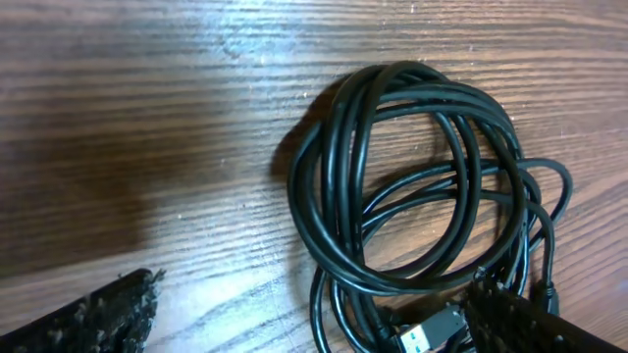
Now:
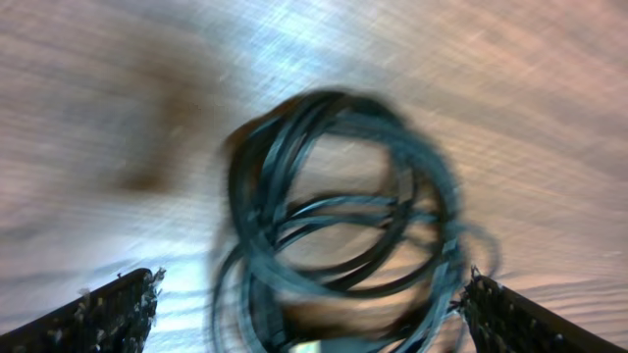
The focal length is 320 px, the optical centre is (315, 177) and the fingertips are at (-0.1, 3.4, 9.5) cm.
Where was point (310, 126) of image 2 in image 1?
[357, 122]
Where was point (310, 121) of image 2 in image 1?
[355, 116]
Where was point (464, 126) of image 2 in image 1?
[501, 56]
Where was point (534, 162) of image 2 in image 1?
[578, 68]
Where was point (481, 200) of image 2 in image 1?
[533, 127]
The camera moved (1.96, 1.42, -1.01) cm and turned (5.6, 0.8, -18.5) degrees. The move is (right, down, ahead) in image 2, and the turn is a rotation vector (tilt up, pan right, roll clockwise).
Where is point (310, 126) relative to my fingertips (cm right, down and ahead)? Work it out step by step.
Match in image 1: (357, 122)
Lens distortion: small
With the camera's turn undone = (357, 122) rotated by (-5.6, -0.8, 18.5) degrees = (362, 169)
Parallax in x = 362 - 310 = 52 px
Pixels from centre = 362 - 315 = 47 px
Depth = (focal length * move right - pixels from centre * move ahead) / parallax = (320 * 1.96 - 47 * (-1.01)) / 52 = (627.2 - (-47.47)) / 52 = 674.67 / 52 = 13.0 cm
Right of the camera = (x - centre x) * depth / focal length = (310 - 315) * 13.0 / 320 = -0.2 cm
Down from the camera = (y - centre y) * depth / focal length = (126 - 177) * 13.0 / 320 = -2.1 cm
Offset = (right, down, depth) - fingertips = (-0.2, -2.1, 13.0) - (-0.1, 3.4, 9.5) = (-0.1, -5.5, 3.5) cm
Between the fingers? no
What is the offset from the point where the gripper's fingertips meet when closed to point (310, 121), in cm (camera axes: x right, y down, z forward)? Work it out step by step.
Match in image 1: (355, 116)
Lens distortion: small
With the camera's turn undone = (355, 116) rotated by (-5.6, -0.8, 18.5) degrees = (362, 162)
Parallax in x = 362 - 310 = 52 px
Pixels from centre = 362 - 315 = 47 px
Depth = (focal length * move right - pixels from centre * move ahead) / parallax = (320 * 1.96 - 47 * (-1.01)) / 52 = (627.2 - (-47.47)) / 52 = 674.67 / 52 = 13.0 cm
Right of the camera = (x - centre x) * depth / focal length = (310 - 315) * 13.0 / 320 = -0.2 cm
Down from the camera = (y - centre y) * depth / focal length = (121 - 177) * 13.0 / 320 = -2.3 cm
Offset = (right, down, depth) - fingertips = (-0.2, -2.3, 13.0) - (-0.1, 3.4, 9.5) = (-0.1, -5.7, 3.5) cm
Between the fingers? no
